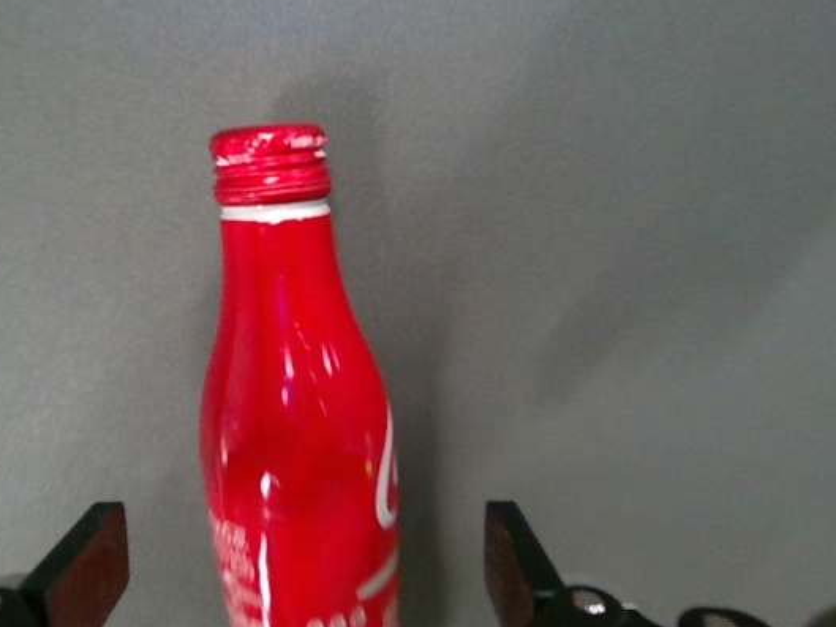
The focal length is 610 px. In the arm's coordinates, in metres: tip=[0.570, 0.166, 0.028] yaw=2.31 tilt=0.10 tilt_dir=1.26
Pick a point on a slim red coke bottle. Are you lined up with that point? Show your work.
Slim red coke bottle: pixel (296, 428)
Spot straight below the gripper: (299, 513)
Error right in the picture ≈ 0.000 m
Error up in the picture ≈ 0.031 m
Picture right, in the arm's axes = (cos(yaw), sin(yaw)) = (cos(2.31), sin(2.31)) = (-0.674, 0.739)
Picture up, in the arm's axes = (-sin(yaw), cos(yaw)) = (-0.739, -0.674)
Move = error right × picture right + error up × picture up = 0.000 × (-0.674, 0.739) + 0.031 × (-0.739, -0.674) = (-0.023, -0.021) m
Goal = tip + move = (0.570, 0.166) + (-0.023, -0.021) = (0.547, 0.145) m
Distance to move = √((-0.023)² + (-0.021)²) = 0.031 m
Lined up (within 0.02 m)? 0.031 ≥ 0.02, so no
